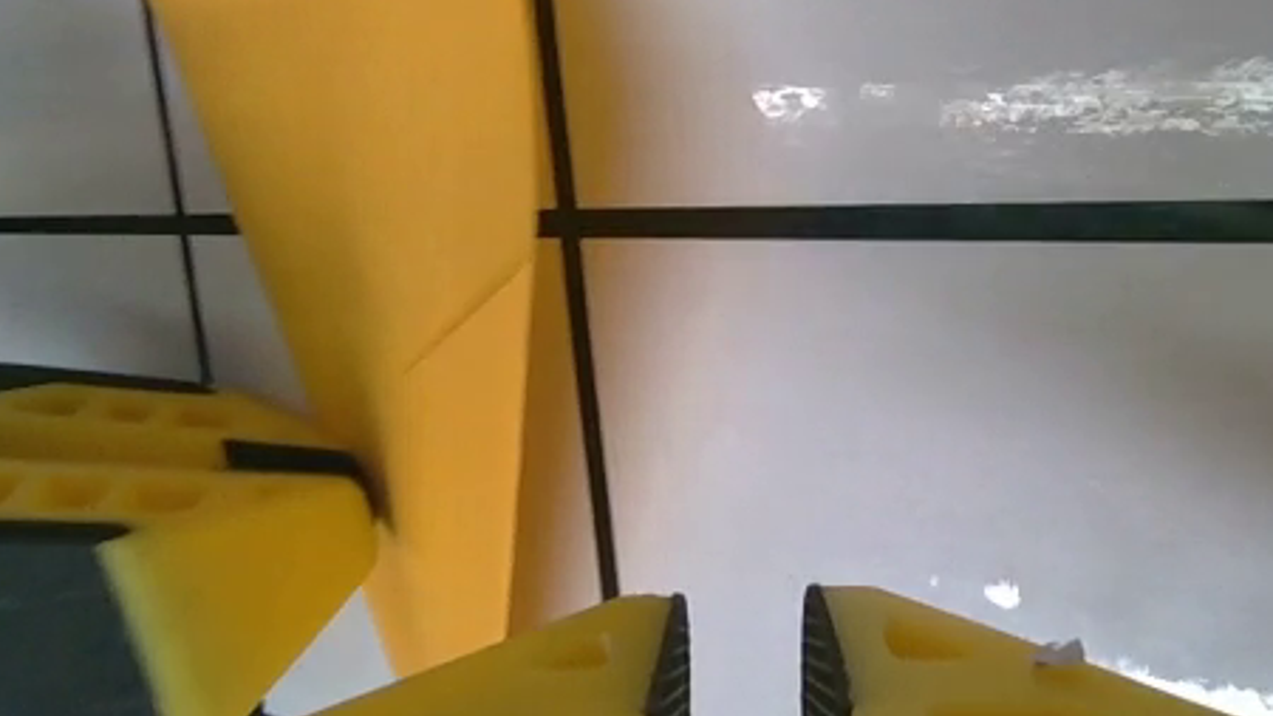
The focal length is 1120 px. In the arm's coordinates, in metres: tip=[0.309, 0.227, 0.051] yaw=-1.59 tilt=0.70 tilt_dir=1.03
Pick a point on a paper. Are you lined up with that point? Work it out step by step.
Paper: at (343, 83)
Spot straight below the gripper: (951, 502)
Offset right in the picture ≈ -0.094 m
Offset up in the picture ≈ 0.048 m
Picture right, in the arm's axes = (cos(yaw), sin(yaw)) = (cos(-1.59), sin(-1.59)) = (-0.019, -1.000)
Picture up, in the arm's axes = (-sin(yaw), cos(yaw)) = (1.000, -0.019)
Move = offset right * picture right + offset up * picture up = -0.094 * (-0.019, -1.000) + 0.048 * (1.000, -0.019) = (0.050, 0.093) m
Target = tip + move = (0.309, 0.227) + (0.050, 0.093) = (0.359, 0.320) m
Distance to move = sqrt(0.050^2 + 0.093^2) = 0.106 m
Lined up (within 0.02 m)? 0.106 >= 0.02, so no
